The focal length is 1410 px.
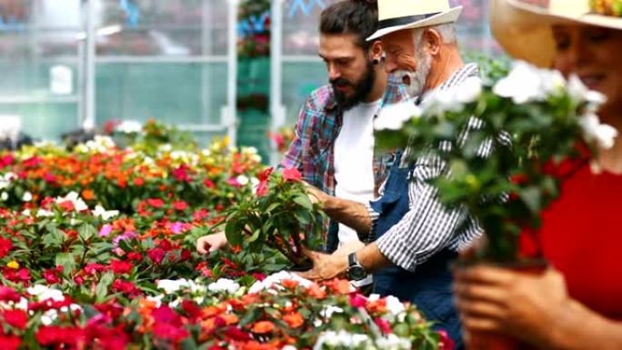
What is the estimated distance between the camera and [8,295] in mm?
3326

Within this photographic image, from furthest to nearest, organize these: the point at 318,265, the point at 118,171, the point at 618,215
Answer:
the point at 118,171
the point at 318,265
the point at 618,215

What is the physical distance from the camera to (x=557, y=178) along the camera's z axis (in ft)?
7.29

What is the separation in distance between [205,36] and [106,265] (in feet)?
28.7

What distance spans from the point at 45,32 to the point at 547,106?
11451 millimetres

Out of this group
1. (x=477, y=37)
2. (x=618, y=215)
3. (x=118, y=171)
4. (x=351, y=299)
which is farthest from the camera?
(x=477, y=37)

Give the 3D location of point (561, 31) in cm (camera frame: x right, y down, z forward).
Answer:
(43, -25, 244)

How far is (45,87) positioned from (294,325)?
10406 millimetres

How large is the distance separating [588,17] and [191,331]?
116cm

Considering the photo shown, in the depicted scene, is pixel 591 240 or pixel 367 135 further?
pixel 367 135

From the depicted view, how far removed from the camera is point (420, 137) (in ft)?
7.58

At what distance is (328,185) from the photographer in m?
5.02

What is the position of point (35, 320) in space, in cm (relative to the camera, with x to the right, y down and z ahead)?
(-61, 32, 312)

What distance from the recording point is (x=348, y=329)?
10.4ft

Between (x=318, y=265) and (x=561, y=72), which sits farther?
(x=318, y=265)

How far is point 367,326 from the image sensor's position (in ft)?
10.4

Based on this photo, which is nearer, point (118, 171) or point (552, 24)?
point (552, 24)

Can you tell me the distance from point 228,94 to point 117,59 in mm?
1088

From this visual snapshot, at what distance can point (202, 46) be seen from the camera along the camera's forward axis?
43.3 feet

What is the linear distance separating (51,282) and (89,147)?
15.3 ft

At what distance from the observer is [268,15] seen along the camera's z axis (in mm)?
12938

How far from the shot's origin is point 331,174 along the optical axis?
5.02 meters

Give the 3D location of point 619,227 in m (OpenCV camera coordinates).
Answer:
(0.49, 0.08, 2.23)
